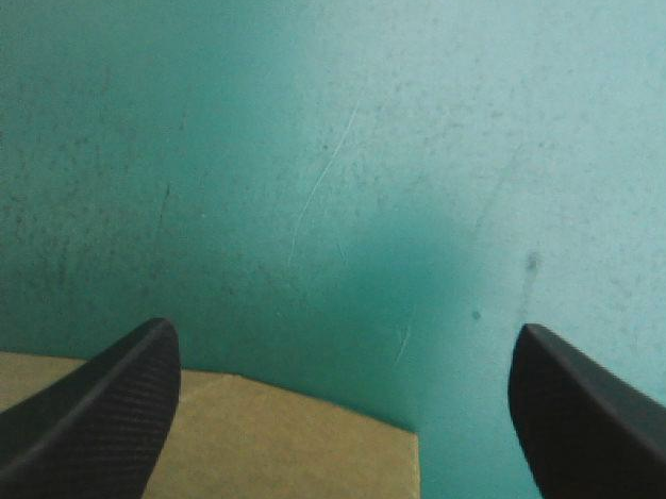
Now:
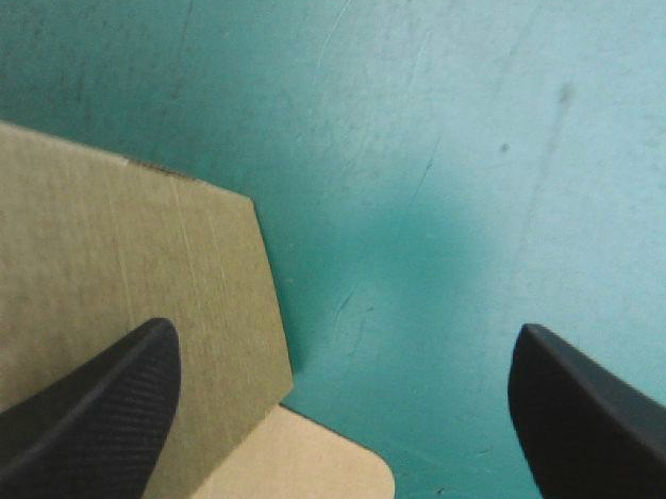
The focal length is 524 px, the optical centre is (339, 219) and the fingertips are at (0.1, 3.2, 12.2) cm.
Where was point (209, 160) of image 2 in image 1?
[191, 336]
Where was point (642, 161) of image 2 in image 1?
[611, 324]
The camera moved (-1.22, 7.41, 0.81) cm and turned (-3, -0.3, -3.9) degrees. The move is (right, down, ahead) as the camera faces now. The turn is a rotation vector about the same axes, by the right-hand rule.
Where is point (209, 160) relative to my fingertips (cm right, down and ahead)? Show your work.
Match in image 1: (191, 336)
Lens distortion: small
Corrected for the turn = (191, 336) rotated by (3, 0.3, 3.9) degrees = (189, 297)
Shift in y = 297 - 160 = 137 px
Pixels from centre = 297 - 219 = 78 px
Depth = (focal length * move down - pixels from centre * move ahead) / shift = (524 * 7.41 - 78 * 0.81) / 137 = (3882.84 - 63.18) / 137 = 3819.66 / 137 = 27.9 cm
Right of the camera = (x - centre x) * depth / focal length = (209 - 339) * 27.9 / 524 = -6.9 cm
Down from the camera = (y - centre y) * depth / focal length = (160 - 219) * 27.9 / 524 = -3.1 cm
Offset = (right, down, depth) - fingertips = (-6.9, -3.1, 27.9) - (0.1, 3.2, 12.2) = (-7.0, -6.3, 15.7) cm
Would closing now pinch that exact spot? no
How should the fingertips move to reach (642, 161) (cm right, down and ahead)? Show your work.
Match in image 1: (611, 324)
Lens distortion: small
Corrected for the turn = (611, 324) rotated by (3, 0.3, 3.9) degrees = (605, 314)
Shift in y = 314 - 161 = 153 px
Pixels from centre = 314 - 219 = 95 px
Depth = (focal length * move down - pixels from centre * move ahead) / shift = (524 * 7.41 - 95 * 0.81) / 153 = (3882.84 - 76.95) / 153 = 3805.89 / 153 = 24.9 cm
Right of the camera ~ 14.2 cm
Down from the camera ~ -2.7 cm
Offset = (right, down, depth) - fingertips = (14.2, -2.7, 24.9) - (0.1, 3.2, 12.2) = (14.1, -5.9, 12.7) cm
Would closing now pinch that exact spot? no
